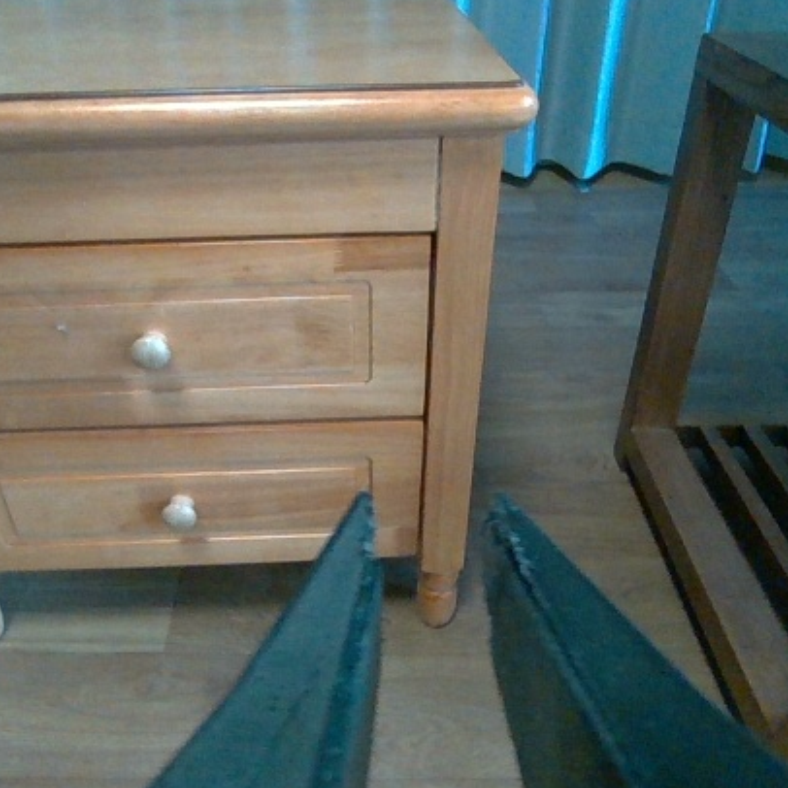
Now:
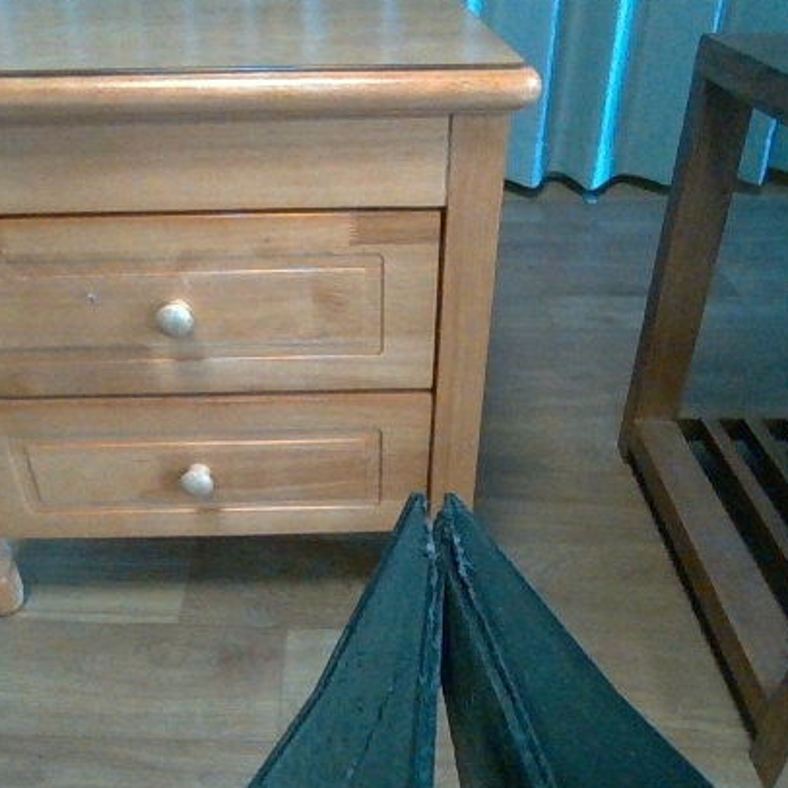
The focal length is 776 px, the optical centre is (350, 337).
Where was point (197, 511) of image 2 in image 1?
[180, 541]
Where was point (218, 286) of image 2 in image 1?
[196, 316]
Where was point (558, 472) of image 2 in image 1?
[553, 482]
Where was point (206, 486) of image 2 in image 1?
[189, 517]
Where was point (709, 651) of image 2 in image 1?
[710, 673]
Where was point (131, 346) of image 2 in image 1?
[105, 378]
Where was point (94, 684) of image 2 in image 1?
[77, 719]
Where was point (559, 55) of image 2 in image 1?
[551, 43]
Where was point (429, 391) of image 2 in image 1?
[421, 418]
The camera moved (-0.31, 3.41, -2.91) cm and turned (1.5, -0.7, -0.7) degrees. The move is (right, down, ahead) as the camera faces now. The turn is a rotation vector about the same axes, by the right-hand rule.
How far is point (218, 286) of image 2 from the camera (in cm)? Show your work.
Same point in image 1: (196, 316)
Lens distortion: small
With the camera's turn undone = (196, 316) rotated by (-1.5, 0.7, 0.7) degrees = (206, 335)
Shift in y = 335 - 286 = 49 px
Pixels from centre = 335 - 337 = -2 px
Depth = (focal length · move down - pixels from centre · move ahead) / shift = (776 · 3.41 - (-2) · (-2.91)) / 49 = (2646.16 - 5.82) / 49 = 2640.34 / 49 = 53.9 cm
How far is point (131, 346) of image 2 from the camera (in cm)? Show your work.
Same point in image 1: (105, 378)
Lens distortion: small
With the camera's turn undone = (105, 378) rotated by (-1.5, 0.7, 0.7) degrees = (114, 395)
Shift in y = 395 - 346 = 49 px
Pixels from centre = 395 - 337 = 58 px
Depth = (focal length · move down - pixels from centre · move ahead) / shift = (776 · 3.41 - 58 · (-2.91)) / 49 = (2646.16 - (-168.78)) / 49 = 2814.94 / 49 = 57.4 cm
